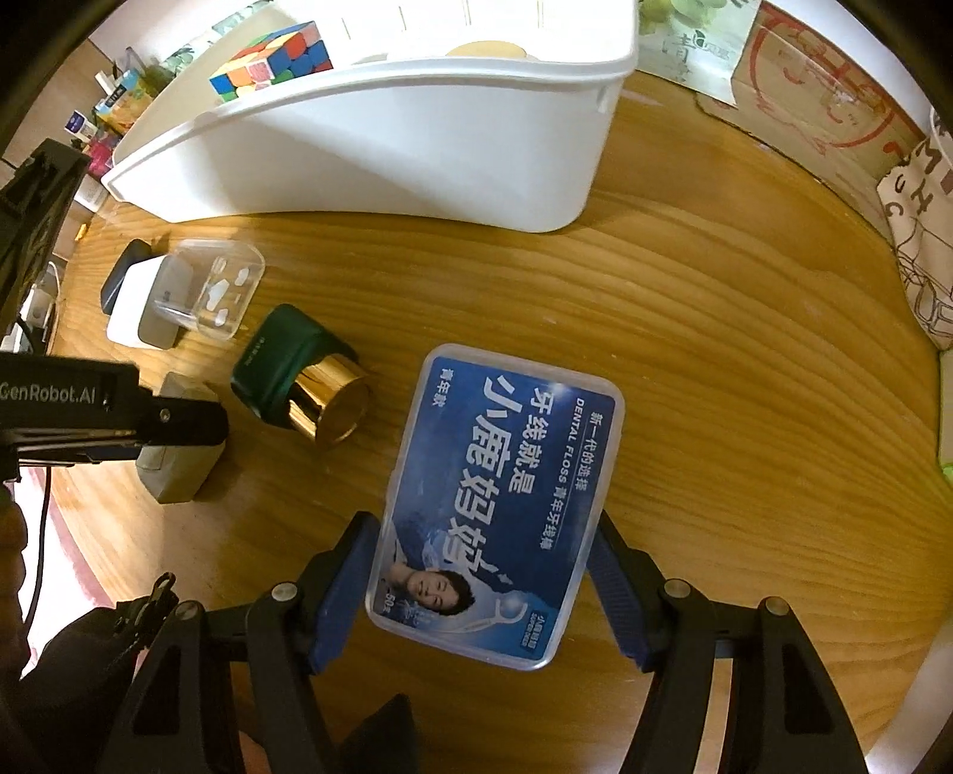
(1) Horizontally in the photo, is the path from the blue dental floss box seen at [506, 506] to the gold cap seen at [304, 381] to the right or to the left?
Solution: left
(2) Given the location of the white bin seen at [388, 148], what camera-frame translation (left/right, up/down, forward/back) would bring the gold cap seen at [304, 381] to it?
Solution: right by 2.5 centimetres, up by 7.8 centimetres, back by 1.2 centimetres
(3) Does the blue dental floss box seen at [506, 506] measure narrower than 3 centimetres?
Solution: no
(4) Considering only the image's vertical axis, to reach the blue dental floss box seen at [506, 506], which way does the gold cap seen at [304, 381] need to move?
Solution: down
